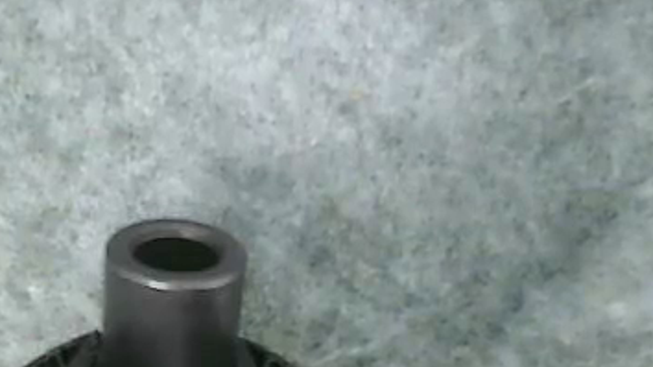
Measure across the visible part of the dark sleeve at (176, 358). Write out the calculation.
True size ≈ 1.9 cm
Edge pixels: (100, 355), (236, 361)
Size in pixels = √((236 − 100)² + (361 − 355)²) = 136 px
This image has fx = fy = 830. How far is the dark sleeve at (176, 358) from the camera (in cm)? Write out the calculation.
Depth = focal length × true size / size in pixels = 830 × 1.9 / 136 = 11.6 cm
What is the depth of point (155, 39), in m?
0.138
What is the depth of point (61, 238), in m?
0.139
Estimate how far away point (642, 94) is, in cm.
14.7
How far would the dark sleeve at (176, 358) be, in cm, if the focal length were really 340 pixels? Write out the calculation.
Depth = focal length × true size / size in pixels = 340 × 1.9 / 136 = 4.8 cm
